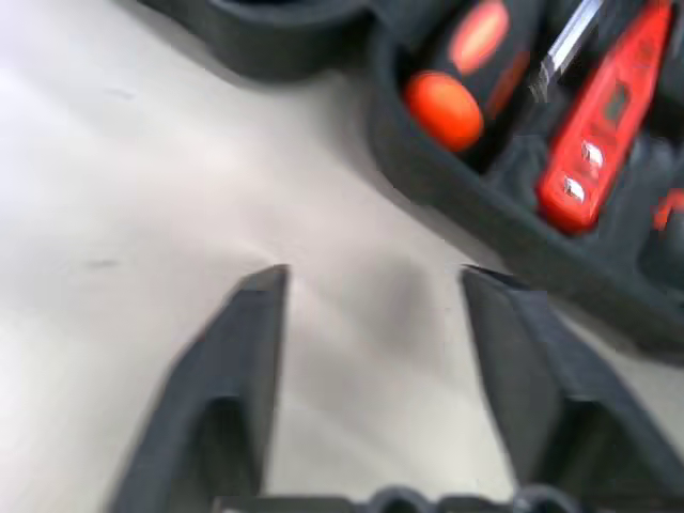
Answer this for the image: point column 621, row 339 closer to the camera than point column 476, row 291?
Answer: no
Next, the distance between point column 621, row 339 and point column 615, row 42. No need to be exact.
Answer: 9 cm
Give me the depth of point column 86, row 314. No need to be exact.
Answer: 10 cm
